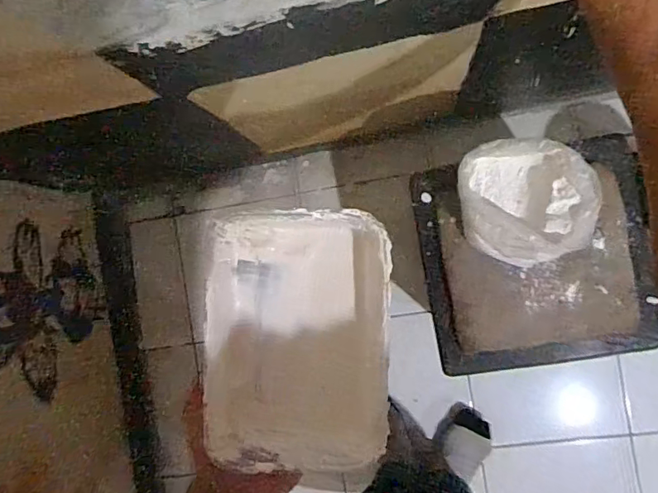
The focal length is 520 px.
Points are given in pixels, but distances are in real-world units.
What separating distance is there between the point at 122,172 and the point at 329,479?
0.709 meters

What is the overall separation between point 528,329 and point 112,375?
77.0 cm

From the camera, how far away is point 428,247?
745 millimetres

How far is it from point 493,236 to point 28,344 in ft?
2.510

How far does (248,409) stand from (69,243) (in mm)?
707

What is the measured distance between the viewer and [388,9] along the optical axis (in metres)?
0.515

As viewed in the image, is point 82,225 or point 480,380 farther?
point 480,380

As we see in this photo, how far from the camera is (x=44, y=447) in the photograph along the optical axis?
2.822ft

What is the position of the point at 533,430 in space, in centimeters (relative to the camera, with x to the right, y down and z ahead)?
(39.5, 35.6, 100.0)

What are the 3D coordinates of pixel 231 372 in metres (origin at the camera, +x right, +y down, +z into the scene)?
(-0.070, 0.090, 0.369)

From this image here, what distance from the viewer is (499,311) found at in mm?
694

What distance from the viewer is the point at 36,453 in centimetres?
84.1

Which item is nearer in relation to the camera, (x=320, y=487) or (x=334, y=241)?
(x=334, y=241)

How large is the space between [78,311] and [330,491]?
596 millimetres

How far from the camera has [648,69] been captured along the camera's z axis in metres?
0.351

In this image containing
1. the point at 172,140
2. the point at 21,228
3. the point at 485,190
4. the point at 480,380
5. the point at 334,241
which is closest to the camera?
the point at 334,241

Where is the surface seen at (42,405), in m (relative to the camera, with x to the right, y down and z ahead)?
(-0.480, 0.267, 0.870)

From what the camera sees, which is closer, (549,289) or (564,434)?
(549,289)

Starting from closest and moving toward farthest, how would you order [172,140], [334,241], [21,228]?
[334,241] < [21,228] < [172,140]

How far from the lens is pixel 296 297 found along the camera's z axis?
14.73 inches

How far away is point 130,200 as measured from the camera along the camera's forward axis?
3.193ft

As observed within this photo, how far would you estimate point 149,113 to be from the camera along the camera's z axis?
92.3 centimetres

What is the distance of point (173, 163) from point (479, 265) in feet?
1.967
